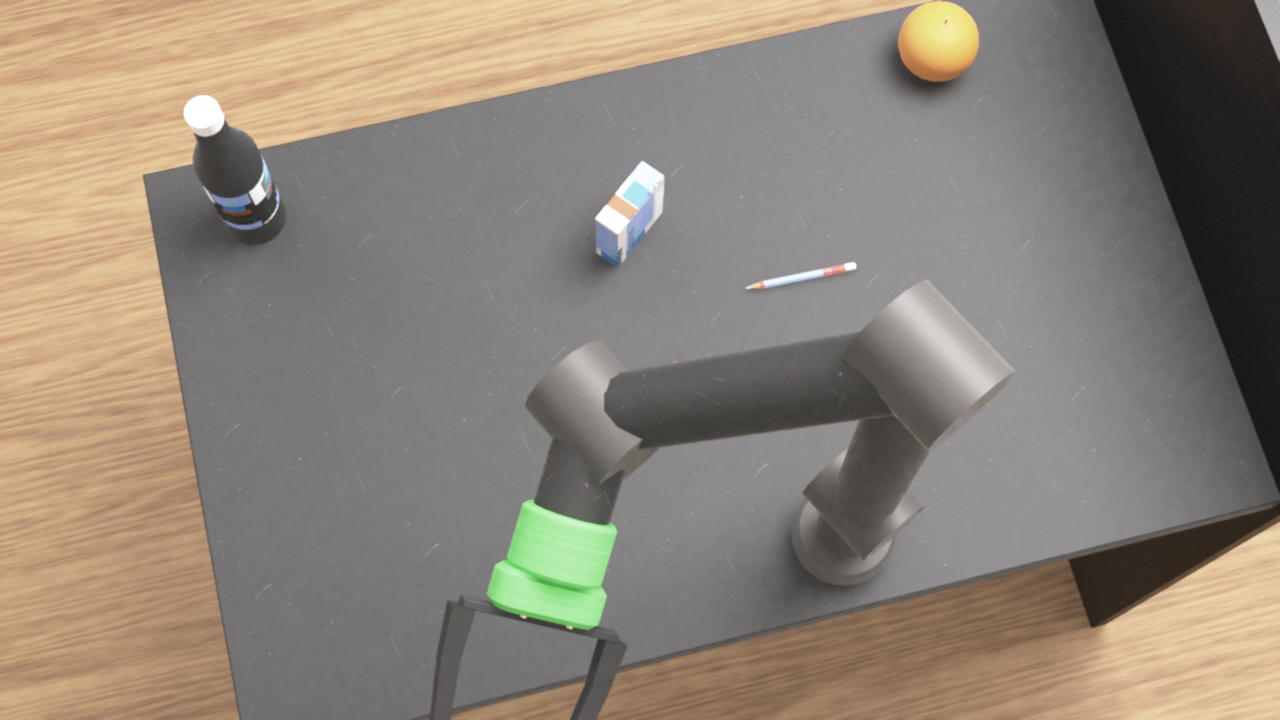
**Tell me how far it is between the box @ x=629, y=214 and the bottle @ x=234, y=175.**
I get 36 cm.

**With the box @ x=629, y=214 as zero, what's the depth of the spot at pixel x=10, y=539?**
68 cm, approximately.

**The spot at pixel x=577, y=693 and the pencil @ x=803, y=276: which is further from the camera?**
The spot at pixel x=577, y=693, it's more distant.

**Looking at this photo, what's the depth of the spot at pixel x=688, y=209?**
I'd estimate 169 cm.

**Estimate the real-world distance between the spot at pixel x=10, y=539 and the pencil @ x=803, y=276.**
Around 121 cm, point to point.

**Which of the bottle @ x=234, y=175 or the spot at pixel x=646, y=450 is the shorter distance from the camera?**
the spot at pixel x=646, y=450

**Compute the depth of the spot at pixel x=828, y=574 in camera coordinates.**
I'd estimate 154 cm.

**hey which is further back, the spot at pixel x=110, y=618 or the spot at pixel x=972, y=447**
The spot at pixel x=110, y=618 is deeper.

